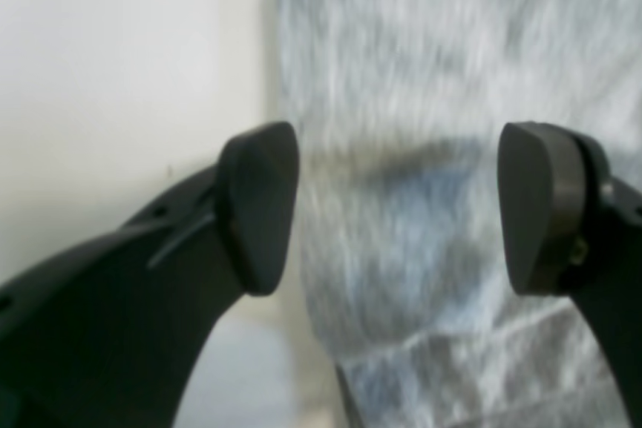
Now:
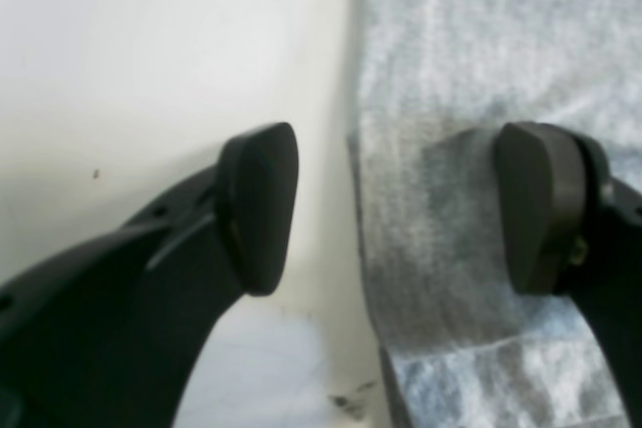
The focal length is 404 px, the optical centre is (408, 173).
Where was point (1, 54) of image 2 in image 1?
[93, 77]
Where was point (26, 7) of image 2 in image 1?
[115, 39]
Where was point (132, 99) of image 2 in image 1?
[198, 113]
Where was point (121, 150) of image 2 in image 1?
[187, 156]
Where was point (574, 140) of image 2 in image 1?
on the gripper
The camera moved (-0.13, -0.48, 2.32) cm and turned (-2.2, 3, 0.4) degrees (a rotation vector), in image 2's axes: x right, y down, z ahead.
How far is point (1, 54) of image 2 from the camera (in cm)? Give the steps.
In image 1: (93, 77)
Lens distortion: too large to triangulate
Estimated depth ≈ 13.6 cm
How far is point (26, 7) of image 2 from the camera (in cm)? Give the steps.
In image 1: (115, 39)
Lens distortion: too large to triangulate
Estimated depth ≈ 13.3 cm
